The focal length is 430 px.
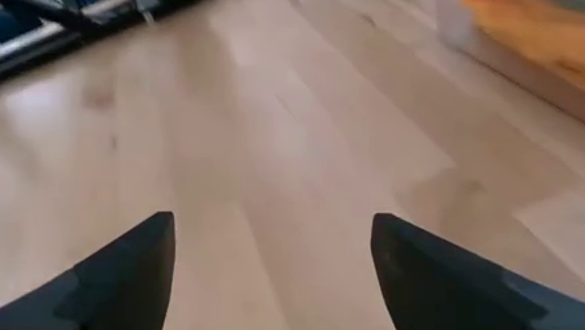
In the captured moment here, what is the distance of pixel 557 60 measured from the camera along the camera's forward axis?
30.2cm

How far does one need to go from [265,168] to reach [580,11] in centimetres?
21.9

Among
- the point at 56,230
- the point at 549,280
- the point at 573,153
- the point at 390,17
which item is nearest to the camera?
the point at 549,280

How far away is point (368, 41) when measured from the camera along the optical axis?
43.4 cm

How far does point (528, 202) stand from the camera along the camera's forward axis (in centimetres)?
26.3

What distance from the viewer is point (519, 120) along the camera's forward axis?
311 millimetres

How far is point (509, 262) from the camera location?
0.24m

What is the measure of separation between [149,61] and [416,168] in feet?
1.24

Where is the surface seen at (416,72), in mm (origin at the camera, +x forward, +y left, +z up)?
(379, -103, 78)

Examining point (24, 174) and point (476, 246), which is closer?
point (476, 246)

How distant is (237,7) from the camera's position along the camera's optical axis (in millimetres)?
587

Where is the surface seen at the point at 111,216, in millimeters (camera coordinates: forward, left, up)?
(340, 149, -42)

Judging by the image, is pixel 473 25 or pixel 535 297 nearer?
pixel 535 297

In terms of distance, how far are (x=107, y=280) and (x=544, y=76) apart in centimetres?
35.1

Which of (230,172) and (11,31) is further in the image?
(11,31)

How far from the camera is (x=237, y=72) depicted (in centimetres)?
45.7

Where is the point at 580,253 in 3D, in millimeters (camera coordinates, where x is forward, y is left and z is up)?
(235, -144, -45)

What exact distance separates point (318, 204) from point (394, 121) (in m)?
0.09

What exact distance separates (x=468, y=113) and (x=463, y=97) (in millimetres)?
19

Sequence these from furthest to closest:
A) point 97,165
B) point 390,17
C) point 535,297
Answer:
point 390,17 → point 97,165 → point 535,297

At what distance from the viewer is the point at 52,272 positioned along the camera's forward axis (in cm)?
31.0

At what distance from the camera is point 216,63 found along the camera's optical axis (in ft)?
1.59

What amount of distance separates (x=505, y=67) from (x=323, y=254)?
8.38 inches
